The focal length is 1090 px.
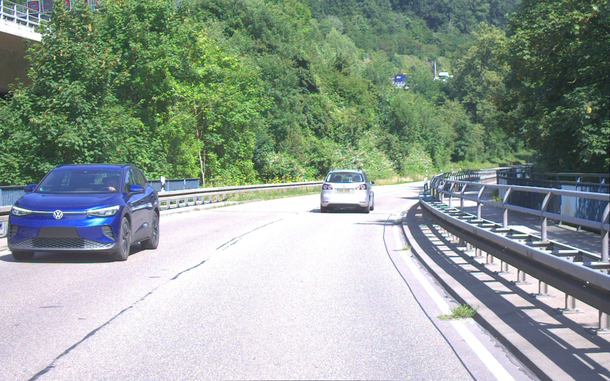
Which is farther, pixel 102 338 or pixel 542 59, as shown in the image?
pixel 542 59

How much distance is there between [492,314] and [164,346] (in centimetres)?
340

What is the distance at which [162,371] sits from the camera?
320 inches

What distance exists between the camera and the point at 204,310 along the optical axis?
11.5m

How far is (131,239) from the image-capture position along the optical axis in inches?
720

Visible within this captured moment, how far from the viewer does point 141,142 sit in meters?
43.2

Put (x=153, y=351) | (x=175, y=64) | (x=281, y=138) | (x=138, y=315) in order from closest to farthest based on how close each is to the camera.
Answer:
(x=153, y=351) → (x=138, y=315) → (x=175, y=64) → (x=281, y=138)

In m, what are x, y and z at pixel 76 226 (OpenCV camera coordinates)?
(-3.79, 0.66, 18.16)

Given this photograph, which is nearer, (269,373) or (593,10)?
(269,373)

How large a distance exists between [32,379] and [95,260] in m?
9.53

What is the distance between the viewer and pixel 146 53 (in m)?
43.5

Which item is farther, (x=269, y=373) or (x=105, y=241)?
(x=105, y=241)

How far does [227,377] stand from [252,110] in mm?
54225

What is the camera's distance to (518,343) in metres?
9.09

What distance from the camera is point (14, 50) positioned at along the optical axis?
228 ft

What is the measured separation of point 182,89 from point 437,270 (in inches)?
1188

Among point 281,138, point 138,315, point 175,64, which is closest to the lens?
point 138,315

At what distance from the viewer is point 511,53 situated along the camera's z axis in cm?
2499

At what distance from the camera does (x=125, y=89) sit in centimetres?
4490

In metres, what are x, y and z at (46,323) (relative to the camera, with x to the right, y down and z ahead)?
(-2.47, 1.31, 10.51)

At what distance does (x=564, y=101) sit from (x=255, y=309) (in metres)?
17.4

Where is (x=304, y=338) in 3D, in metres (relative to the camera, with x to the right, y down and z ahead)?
(0.02, 1.36, 9.78)

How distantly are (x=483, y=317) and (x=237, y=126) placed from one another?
163ft
